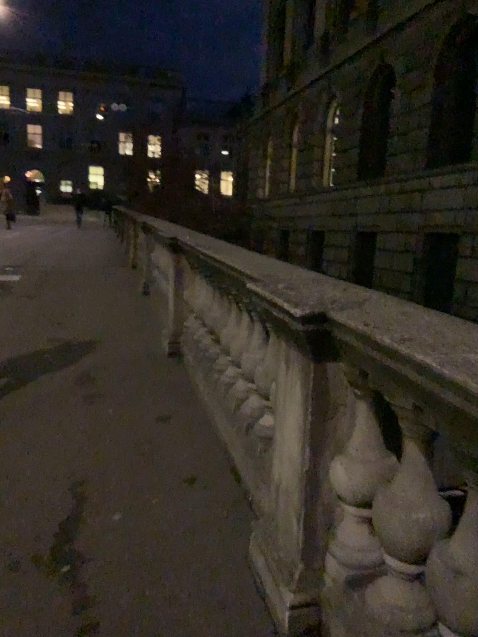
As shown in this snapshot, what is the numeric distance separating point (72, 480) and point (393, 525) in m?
1.71

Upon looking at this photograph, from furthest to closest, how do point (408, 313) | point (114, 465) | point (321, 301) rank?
point (114, 465)
point (321, 301)
point (408, 313)

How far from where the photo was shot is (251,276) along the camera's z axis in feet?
6.74

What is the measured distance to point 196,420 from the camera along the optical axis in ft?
11.0

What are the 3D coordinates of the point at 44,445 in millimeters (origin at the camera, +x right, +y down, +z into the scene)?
(-1059, 735, 2928)

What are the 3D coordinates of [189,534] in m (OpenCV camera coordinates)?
(-0.20, 0.91, 2.17)

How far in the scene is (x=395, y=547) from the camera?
4.56 feet

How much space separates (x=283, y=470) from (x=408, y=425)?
26.3 inches

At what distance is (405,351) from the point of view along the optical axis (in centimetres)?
109

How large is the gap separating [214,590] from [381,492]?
784mm

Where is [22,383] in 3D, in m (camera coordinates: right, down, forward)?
(-1.59, 0.53, 3.95)

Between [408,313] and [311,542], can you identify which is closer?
[408,313]

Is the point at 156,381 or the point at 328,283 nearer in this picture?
the point at 328,283

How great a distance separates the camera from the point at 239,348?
2.91 metres

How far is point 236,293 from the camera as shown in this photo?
312cm

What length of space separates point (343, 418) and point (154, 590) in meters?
0.92

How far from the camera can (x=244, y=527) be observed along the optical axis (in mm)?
2244

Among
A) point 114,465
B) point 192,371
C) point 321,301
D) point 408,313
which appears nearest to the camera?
point 408,313

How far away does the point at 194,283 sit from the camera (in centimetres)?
414

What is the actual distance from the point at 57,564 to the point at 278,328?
3.96ft

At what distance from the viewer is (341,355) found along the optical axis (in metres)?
1.51

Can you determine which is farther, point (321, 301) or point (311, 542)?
point (311, 542)

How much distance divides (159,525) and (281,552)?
0.66 metres
